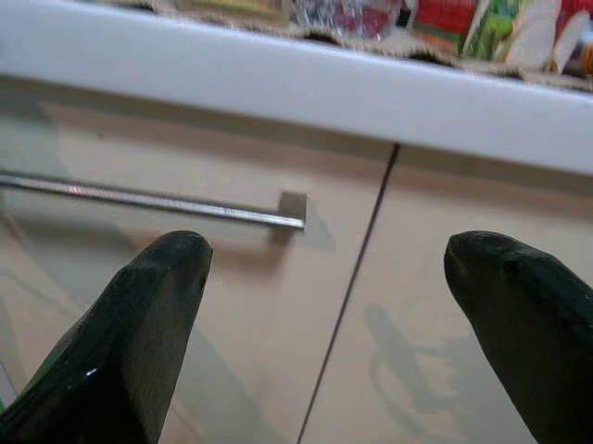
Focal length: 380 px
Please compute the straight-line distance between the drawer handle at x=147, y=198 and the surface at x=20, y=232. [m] The distance is about 0.105 m.
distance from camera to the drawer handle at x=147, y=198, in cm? The camera is 20.6 cm from the drawer handle at x=147, y=198.
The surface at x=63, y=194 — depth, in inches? Close to 8.1 in.
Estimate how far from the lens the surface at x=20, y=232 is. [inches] Maybe 9.5 in.
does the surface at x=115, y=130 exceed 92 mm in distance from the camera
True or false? True
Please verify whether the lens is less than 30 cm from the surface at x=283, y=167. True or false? True
